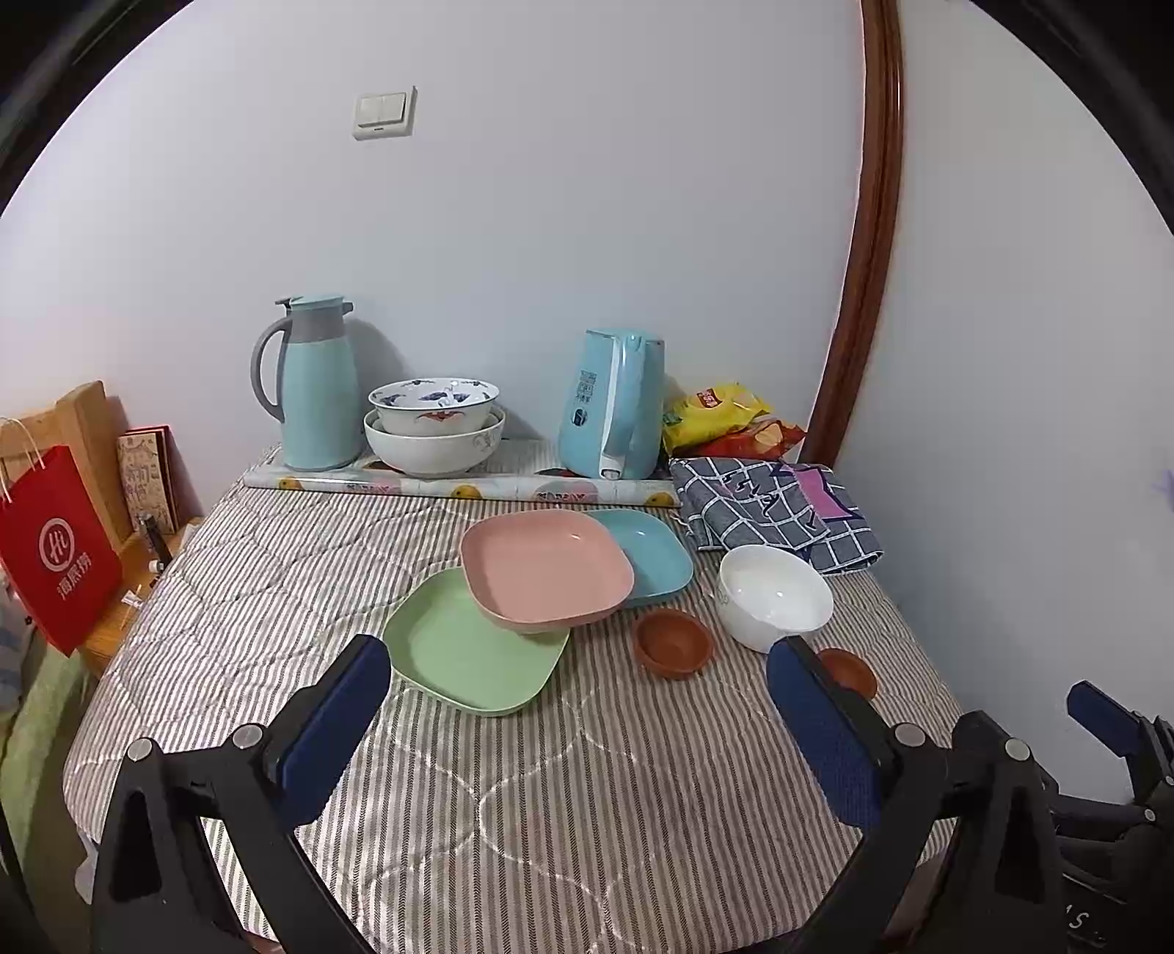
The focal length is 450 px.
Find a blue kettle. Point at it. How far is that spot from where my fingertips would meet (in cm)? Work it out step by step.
Where the fingertips would meet: at (579, 628), depth ≈ 13.1 cm
Blue kettle: at (613, 403), depth ≈ 54.6 cm
Forward = object depth − fingertip depth = 54.6 − 13.1 = 41.5 cm
Right of the fingertips ≈ 4.2 cm
Down from the fingertips ≈ -16.7 cm
Distance = √(forward² + right² + down²) = √(41.5² + 4.2² + (-16.7)²) = 44.9 cm
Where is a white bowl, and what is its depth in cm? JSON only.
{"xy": [775, 595], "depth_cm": 43.3}
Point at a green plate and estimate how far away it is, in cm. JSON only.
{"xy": [470, 646], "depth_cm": 36.4}
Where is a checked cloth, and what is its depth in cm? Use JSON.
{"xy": [771, 505], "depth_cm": 55.1}
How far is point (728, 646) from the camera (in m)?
0.403
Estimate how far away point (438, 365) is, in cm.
64.7
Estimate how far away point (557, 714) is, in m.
0.324
